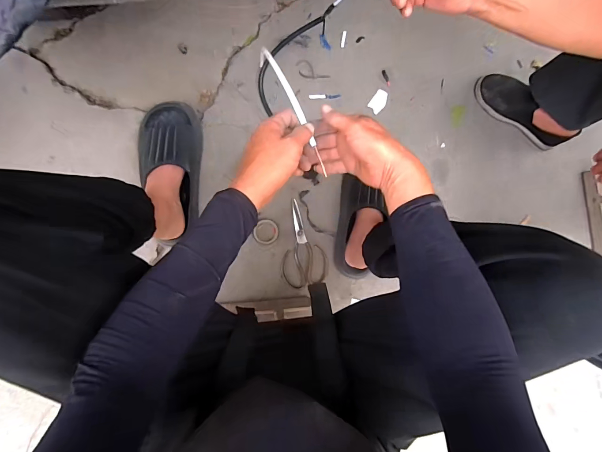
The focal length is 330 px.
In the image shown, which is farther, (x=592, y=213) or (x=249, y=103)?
(x=592, y=213)

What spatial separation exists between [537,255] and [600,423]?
0.917 meters

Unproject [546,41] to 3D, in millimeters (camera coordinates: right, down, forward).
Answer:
(364, -273, 483)

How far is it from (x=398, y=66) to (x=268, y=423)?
31.05 inches

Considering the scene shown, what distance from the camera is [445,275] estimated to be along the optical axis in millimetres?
338

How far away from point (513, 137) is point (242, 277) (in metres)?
0.778

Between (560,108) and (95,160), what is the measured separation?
100.9 cm

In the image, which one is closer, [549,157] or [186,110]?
[186,110]

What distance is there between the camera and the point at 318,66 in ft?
2.468

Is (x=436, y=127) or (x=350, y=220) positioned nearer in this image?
(x=350, y=220)

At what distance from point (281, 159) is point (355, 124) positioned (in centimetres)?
10.4

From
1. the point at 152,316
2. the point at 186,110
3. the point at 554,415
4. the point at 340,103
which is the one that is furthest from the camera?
the point at 554,415

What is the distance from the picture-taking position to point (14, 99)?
63.9 centimetres

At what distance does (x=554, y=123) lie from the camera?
2.487 feet

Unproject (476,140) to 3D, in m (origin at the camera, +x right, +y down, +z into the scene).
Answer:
(0.441, -0.214, 0.816)

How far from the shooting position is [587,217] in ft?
2.884

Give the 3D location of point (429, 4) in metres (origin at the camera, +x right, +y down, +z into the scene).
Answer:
(0.187, -0.322, 0.474)

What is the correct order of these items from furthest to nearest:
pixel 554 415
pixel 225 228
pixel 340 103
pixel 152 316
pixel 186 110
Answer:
pixel 554 415 > pixel 340 103 > pixel 186 110 > pixel 225 228 > pixel 152 316

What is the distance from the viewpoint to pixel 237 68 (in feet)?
2.391

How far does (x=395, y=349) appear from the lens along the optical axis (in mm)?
474

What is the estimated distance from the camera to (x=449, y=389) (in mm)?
305

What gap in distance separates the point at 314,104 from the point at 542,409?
98.4 cm

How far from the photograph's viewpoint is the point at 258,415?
28.9 cm
